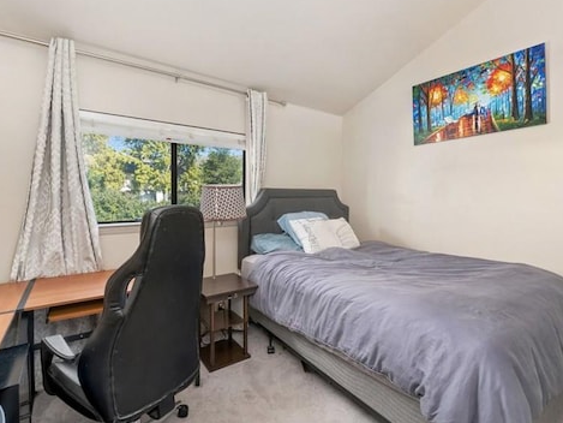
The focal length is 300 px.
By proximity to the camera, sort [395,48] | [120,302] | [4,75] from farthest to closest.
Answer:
[395,48] → [4,75] → [120,302]

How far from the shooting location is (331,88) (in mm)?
3361

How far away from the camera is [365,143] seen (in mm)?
3722

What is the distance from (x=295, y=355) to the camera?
7.47ft

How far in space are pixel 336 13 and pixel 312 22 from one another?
20cm

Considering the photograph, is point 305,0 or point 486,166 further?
point 486,166

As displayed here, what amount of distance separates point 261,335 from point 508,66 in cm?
307

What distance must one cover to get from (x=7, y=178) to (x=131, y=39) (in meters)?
1.30

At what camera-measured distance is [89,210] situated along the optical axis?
2159 millimetres

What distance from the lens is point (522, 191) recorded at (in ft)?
8.08

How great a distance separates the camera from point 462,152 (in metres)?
2.82

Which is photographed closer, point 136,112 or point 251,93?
point 136,112

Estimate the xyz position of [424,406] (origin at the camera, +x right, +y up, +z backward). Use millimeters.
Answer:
(578, -789, -1279)

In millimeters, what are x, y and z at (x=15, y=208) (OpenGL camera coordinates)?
(-1783, 24, -2001)

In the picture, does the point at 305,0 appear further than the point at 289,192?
No

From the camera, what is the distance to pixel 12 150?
198 cm

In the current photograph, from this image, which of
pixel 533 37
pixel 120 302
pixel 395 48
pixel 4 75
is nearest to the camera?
pixel 120 302

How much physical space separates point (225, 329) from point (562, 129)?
2.98 m

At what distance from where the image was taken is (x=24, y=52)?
6.54 feet

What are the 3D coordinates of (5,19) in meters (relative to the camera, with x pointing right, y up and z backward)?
(-1.74, 1.21, -1.84)

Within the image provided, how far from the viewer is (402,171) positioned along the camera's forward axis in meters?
3.32

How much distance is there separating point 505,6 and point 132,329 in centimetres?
347

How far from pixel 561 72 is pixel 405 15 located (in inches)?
48.6
